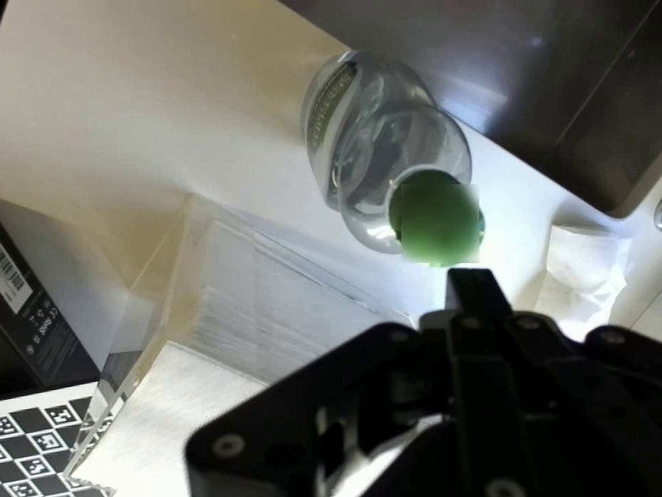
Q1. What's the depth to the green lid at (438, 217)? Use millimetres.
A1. 168 mm.

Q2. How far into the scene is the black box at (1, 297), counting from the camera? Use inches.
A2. 13.5 in.

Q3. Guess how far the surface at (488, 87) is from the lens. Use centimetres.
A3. 54.8 cm.

